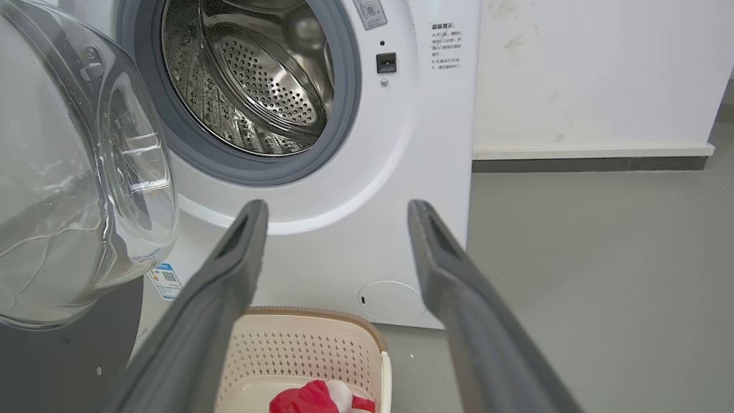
Q: What's the distance to the spot at pixel (172, 350) from the camera position (m)? Answer in a sentence.
A: The camera sees the spot at pixel (172, 350) at a depth of 0.063 metres.
Q: How far apart, point to point, are the spot at pixel (545, 226) and the spot at pixel (691, 99) (m)? Answer in a sentence.
A: The estimated distance from the spot at pixel (691, 99) to the spot at pixel (545, 226) is 0.495 metres.
Q: camera to the spot at pixel (545, 226) distance pls
(in m) Answer in a sentence.
A: The z-distance from the camera to the spot at pixel (545, 226) is 0.891 metres.
Q: How far is the spot at pixel (691, 99) from where the picture was taken (m)? Answer in a sentence.
A: The z-distance from the camera to the spot at pixel (691, 99) is 0.923 metres.
Q: Find the distance between the spot at pixel (521, 190) and the camera. (in m) Answer in a sentence.
A: From the viewpoint of this photo, the spot at pixel (521, 190) is 1.016 metres away.
Q: What is the depth value of the spot at pixel (696, 323) (m)? Answer in a sentence.
A: The distance from the camera to the spot at pixel (696, 323) comes out to 0.646 metres.
Q: Estimate how far the spot at pixel (680, 206) lies from the spot at pixel (696, 323) in the physical scene. (in m) Answer in a sentence.
A: The straight-line distance between the spot at pixel (696, 323) and the spot at pixel (680, 206) is 0.366 metres.
